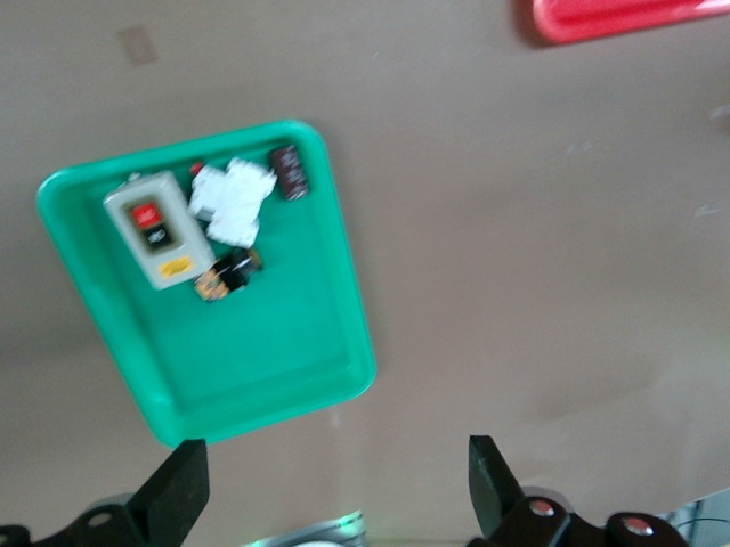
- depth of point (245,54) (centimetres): 41
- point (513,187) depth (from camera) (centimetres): 53
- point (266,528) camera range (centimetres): 63
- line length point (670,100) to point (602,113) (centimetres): 9
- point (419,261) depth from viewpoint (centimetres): 53
